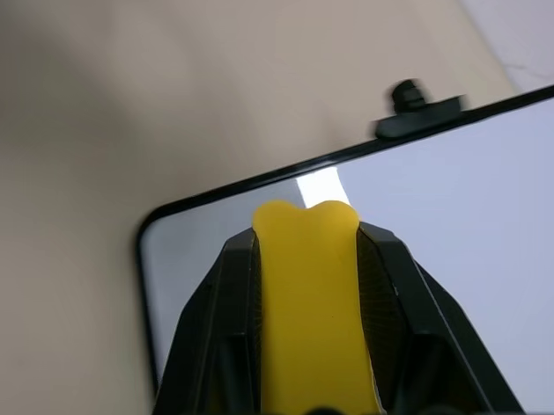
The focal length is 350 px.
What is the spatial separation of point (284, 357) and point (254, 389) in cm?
1.8

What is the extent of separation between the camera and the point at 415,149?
0.119 m

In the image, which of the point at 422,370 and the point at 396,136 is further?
the point at 396,136

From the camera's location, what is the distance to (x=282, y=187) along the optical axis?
0.398 feet

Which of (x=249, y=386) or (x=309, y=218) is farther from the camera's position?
(x=309, y=218)

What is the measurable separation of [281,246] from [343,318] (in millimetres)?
24

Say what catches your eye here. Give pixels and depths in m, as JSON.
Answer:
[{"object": "eraser", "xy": [312, 304], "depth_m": 0.087}]

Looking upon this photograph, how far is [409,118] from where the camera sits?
0.388 ft

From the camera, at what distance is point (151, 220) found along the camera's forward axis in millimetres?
118

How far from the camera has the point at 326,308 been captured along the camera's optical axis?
3.40 inches

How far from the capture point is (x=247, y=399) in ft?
0.211

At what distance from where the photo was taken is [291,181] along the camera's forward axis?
126 millimetres

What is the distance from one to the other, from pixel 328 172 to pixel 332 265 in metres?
0.039

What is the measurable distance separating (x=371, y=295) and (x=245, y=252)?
3.0cm

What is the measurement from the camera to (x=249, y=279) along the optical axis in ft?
0.238

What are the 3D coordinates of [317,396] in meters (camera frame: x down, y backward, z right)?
(0.043, -0.079, 0.009)

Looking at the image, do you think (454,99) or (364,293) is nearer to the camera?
(364,293)

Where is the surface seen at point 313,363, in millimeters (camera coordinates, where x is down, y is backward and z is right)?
(37, -82, 9)
